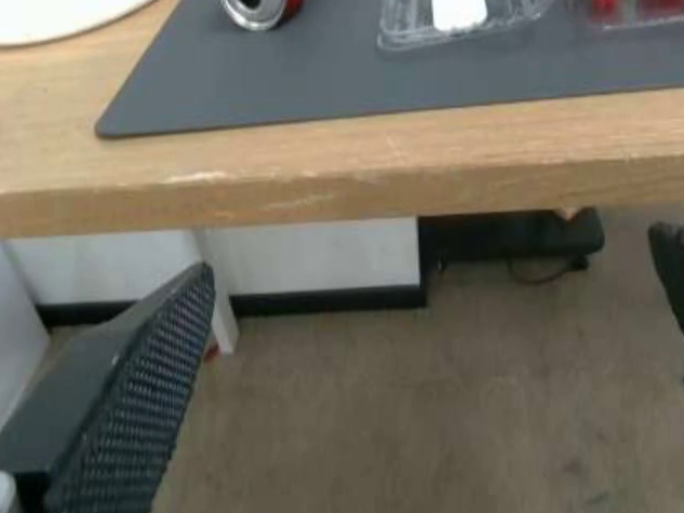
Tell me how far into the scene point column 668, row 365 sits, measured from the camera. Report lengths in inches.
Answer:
It's about 40.8in away.
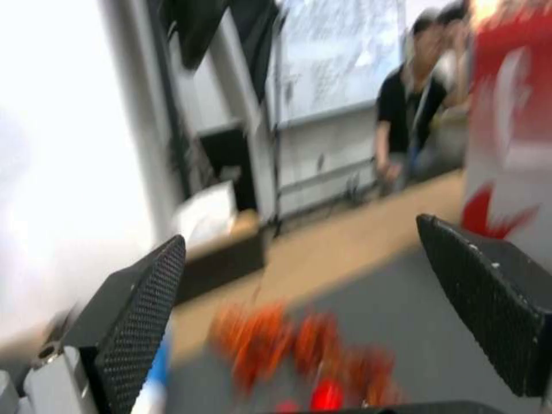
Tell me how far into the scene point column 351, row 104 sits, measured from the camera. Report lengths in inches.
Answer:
It's about 109.9in away.
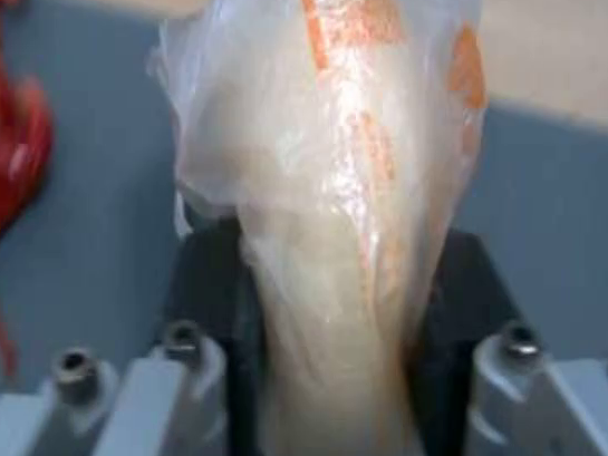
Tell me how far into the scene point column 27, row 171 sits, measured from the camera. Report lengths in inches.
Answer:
It's about 6.1in away.
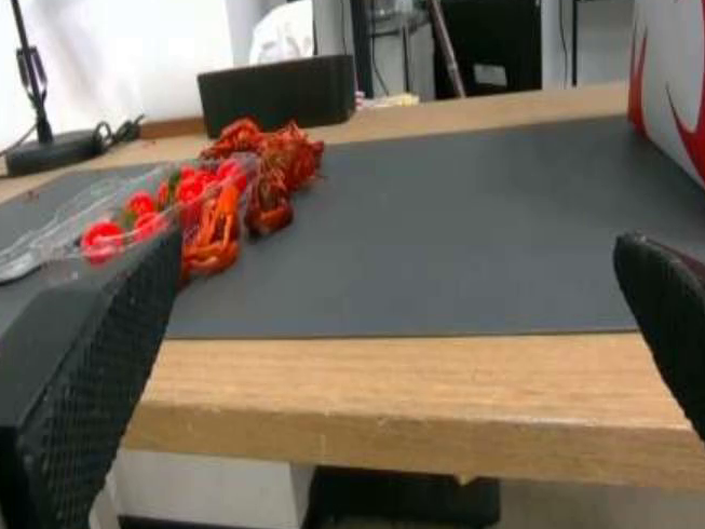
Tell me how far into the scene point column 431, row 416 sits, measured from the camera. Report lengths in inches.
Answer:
It's about 8.5in away.
